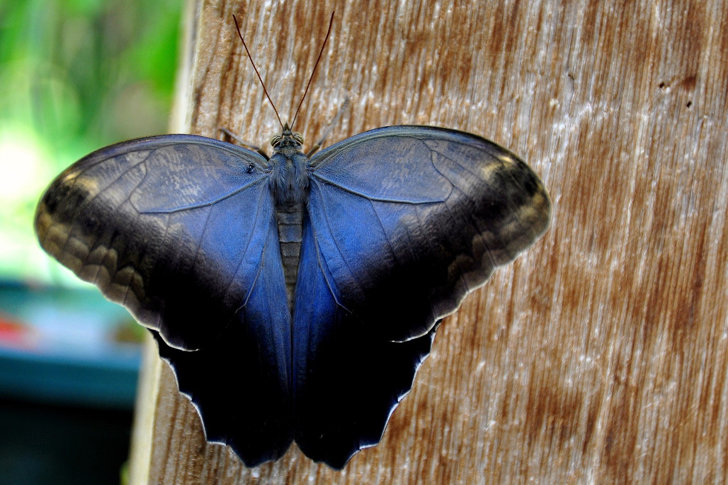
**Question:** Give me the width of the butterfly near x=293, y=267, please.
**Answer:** 11.8 centimeters

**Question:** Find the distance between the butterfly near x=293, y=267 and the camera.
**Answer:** 23.0 centimeters

